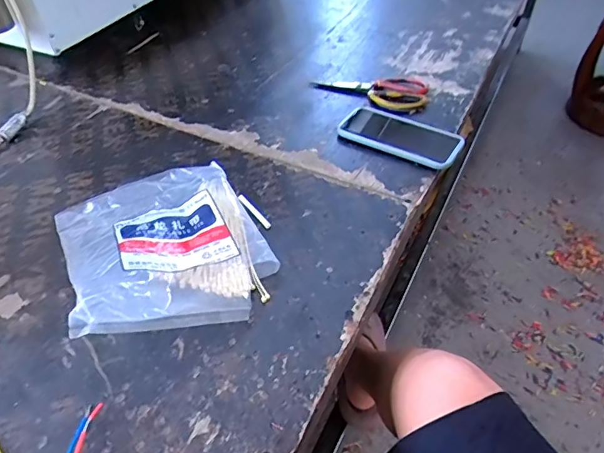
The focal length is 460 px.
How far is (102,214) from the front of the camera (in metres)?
0.55

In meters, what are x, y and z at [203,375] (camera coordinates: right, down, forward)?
(-0.088, 0.134, 0.412)

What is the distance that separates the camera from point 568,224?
4.040 ft

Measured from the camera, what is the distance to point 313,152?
64.3 cm

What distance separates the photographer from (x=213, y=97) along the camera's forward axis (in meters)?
0.75

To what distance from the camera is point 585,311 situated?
3.544 ft

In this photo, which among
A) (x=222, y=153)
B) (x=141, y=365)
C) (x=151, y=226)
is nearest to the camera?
(x=141, y=365)

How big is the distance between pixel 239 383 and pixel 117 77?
615 mm

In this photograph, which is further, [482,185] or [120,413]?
[482,185]

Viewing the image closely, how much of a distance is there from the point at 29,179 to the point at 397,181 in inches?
18.93

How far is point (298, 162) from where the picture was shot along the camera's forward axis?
2.055 ft

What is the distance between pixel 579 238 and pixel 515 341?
38.4 centimetres

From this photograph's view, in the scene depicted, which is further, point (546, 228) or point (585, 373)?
point (546, 228)

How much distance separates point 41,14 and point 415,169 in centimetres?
63.1

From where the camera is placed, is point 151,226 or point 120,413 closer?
point 120,413

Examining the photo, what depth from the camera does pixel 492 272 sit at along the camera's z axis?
116.0 cm

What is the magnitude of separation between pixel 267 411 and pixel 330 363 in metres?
0.07

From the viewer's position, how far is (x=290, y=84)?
0.79 metres

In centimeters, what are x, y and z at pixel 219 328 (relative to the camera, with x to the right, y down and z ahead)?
(-8.0, 9.8, 44.4)

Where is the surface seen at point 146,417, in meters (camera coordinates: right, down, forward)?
(-0.131, 0.161, 0.387)

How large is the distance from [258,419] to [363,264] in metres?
0.20

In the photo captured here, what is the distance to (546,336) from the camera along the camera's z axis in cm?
104.2

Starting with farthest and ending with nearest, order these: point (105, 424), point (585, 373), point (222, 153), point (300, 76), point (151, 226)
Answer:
point (585, 373) > point (300, 76) > point (222, 153) > point (151, 226) > point (105, 424)
